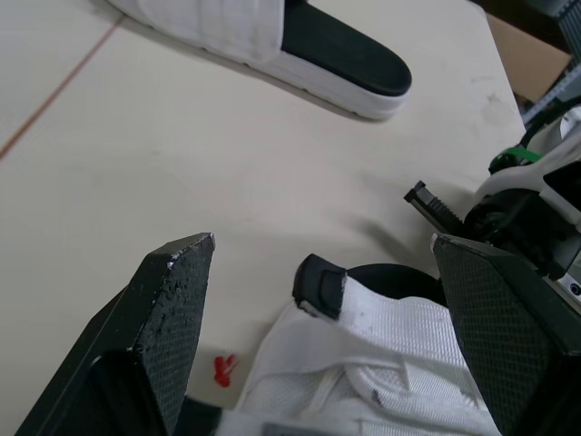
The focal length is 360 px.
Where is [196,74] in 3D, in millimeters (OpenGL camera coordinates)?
(-70, 110, -267)

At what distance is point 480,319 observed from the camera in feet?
0.254

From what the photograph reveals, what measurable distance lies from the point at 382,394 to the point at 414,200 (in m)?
0.133

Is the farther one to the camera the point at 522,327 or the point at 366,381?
the point at 366,381

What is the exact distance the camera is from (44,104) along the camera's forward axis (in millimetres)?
209

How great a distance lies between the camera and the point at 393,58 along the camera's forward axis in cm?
32.9

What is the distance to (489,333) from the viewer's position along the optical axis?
0.074 meters

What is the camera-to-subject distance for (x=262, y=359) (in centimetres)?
14.6

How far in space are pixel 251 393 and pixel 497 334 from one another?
0.098 meters

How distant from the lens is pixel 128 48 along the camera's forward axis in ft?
0.846

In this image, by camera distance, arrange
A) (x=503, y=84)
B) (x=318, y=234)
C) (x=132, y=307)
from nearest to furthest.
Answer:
(x=132, y=307), (x=318, y=234), (x=503, y=84)

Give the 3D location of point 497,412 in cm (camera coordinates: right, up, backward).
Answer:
(4.1, -3.8, -7.1)

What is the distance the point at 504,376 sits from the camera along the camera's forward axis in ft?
0.225

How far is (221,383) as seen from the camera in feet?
0.519

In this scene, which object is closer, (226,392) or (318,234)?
(226,392)

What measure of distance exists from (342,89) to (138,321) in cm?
27.5

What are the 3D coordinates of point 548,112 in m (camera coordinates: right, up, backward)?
(0.175, 0.073, -0.238)

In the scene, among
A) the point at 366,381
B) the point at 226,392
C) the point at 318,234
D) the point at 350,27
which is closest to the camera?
the point at 366,381

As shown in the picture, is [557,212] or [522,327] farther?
[557,212]

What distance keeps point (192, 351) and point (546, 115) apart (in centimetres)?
26.9

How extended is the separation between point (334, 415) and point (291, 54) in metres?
0.255

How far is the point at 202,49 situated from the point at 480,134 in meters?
0.277

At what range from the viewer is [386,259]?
22.9 centimetres
